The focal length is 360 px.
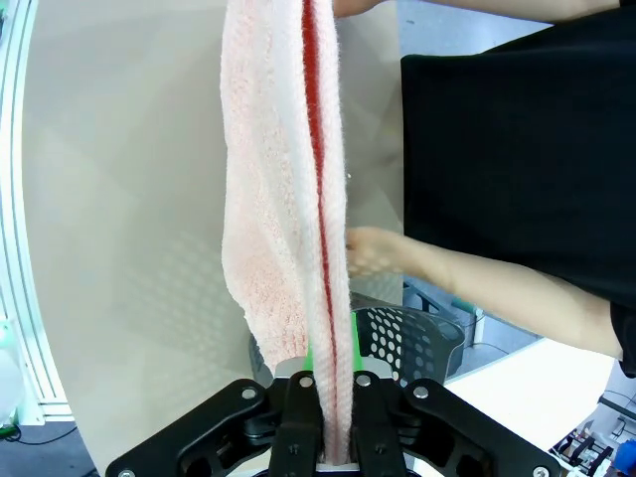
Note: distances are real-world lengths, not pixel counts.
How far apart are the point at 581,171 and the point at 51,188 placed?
2.169 feet

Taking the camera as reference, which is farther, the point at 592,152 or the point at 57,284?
the point at 57,284

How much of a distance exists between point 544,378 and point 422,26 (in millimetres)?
1645

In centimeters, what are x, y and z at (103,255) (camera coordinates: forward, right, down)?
(43.5, -29.8, 1.7)

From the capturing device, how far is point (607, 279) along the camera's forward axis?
12.22 inches

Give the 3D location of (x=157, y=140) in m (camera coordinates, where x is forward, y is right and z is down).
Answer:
(0.440, -0.219, -0.140)

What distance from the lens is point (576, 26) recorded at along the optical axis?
0.299 m

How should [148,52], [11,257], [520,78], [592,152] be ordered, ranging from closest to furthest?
[592,152]
[520,78]
[148,52]
[11,257]

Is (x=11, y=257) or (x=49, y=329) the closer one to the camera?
(x=49, y=329)

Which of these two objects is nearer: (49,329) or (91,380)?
(49,329)

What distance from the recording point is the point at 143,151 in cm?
43.5

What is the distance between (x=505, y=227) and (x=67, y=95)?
0.624 metres

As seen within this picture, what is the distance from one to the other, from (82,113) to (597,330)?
0.726m

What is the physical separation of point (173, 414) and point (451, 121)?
0.631 m

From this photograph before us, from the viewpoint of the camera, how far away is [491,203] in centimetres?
44.4

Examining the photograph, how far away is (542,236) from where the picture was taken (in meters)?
0.380

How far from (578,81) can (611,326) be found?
28.9cm

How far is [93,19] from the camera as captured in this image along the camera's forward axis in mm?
368

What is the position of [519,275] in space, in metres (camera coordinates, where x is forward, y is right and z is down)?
(0.402, 0.251, 0.040)

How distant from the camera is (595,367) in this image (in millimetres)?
1104

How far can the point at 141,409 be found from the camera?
19.00 inches

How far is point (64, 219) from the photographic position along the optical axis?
405 mm

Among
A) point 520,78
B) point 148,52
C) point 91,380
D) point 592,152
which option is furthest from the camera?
point 91,380
